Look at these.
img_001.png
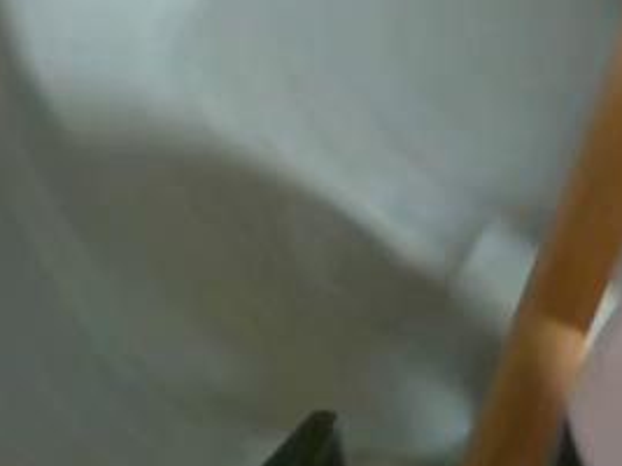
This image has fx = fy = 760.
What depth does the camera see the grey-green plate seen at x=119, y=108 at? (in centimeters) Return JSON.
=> {"value_cm": 10.8}
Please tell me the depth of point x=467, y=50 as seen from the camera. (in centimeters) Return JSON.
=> {"value_cm": 9.1}
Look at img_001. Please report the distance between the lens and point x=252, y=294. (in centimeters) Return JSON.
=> {"value_cm": 11.0}
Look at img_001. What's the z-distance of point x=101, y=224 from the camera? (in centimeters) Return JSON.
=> {"value_cm": 11.3}
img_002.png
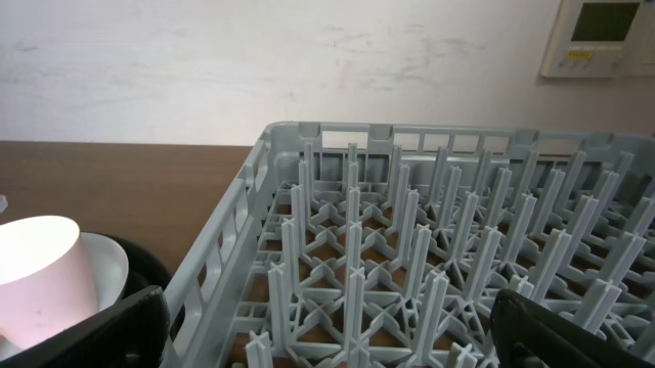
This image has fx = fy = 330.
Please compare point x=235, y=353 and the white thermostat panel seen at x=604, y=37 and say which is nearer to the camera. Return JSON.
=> {"value": "point x=235, y=353"}
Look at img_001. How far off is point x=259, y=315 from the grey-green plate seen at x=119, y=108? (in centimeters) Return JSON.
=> {"value_cm": 3.4}
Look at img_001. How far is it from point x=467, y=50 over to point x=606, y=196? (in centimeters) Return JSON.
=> {"value_cm": 2.5}
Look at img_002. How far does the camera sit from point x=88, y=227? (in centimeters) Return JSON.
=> {"value_cm": 41.2}
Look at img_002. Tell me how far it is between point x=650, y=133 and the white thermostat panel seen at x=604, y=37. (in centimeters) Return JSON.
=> {"value_cm": 22.3}
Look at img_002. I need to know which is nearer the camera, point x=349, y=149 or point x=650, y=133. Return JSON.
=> {"value": "point x=349, y=149"}
